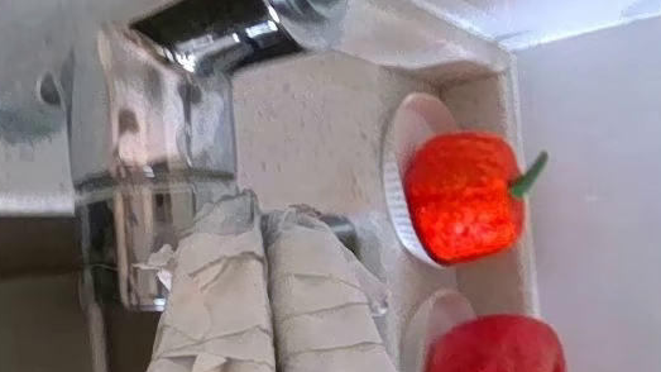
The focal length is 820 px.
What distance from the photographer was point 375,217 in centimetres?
46.5

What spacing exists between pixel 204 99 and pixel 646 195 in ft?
1.20

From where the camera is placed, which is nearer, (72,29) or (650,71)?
(72,29)

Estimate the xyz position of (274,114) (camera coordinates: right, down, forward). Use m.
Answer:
(-0.029, -0.033, 0.390)

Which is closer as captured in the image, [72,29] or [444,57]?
[72,29]

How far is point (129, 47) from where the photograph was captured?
0.20m

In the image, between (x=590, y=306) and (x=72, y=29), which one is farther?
(x=590, y=306)

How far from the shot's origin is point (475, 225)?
47.6 cm

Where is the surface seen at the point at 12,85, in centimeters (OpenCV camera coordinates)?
(-9.3, -3.0, 22.8)

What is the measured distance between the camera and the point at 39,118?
238 mm

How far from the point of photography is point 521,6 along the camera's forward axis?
0.47 metres

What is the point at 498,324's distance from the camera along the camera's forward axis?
0.48 m

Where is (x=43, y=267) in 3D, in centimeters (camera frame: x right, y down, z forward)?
(-17.6, 4.9, 47.7)

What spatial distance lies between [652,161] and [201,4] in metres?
0.38

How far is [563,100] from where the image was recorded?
1.749ft

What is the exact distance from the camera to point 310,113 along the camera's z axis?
41.8 centimetres

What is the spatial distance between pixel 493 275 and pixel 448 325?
1.67 inches

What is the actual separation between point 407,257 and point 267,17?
0.998ft

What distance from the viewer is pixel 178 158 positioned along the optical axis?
0.20 m

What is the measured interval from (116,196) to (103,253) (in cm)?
1.6
